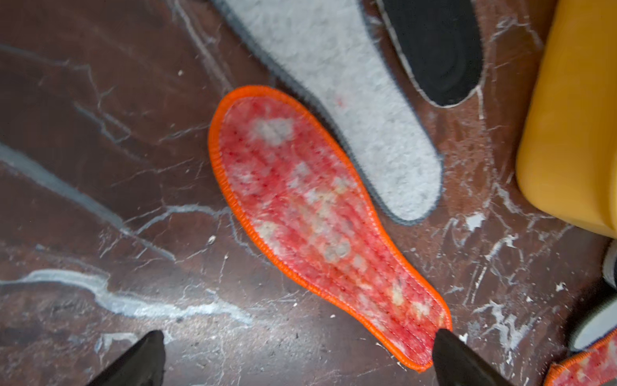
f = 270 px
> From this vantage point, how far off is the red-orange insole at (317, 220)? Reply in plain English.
In this image, the depth of the red-orange insole at (317, 220) is roughly 16.3 centimeters.
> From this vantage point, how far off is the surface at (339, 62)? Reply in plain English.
In this image, the depth of the surface at (339, 62) is roughly 15.6 centimeters.
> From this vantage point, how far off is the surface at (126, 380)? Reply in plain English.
In this image, the depth of the surface at (126, 380) is roughly 7.4 centimeters.
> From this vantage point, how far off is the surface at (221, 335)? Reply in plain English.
In this image, the depth of the surface at (221, 335) is roughly 15.7 centimeters.
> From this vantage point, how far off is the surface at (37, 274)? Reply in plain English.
In this image, the depth of the surface at (37, 274) is roughly 12.1 centimeters.
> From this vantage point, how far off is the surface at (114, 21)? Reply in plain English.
In this image, the depth of the surface at (114, 21) is roughly 12.0 centimeters.
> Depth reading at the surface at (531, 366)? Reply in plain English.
In camera coordinates, the surface at (531, 366) has a depth of 28.7 centimeters.
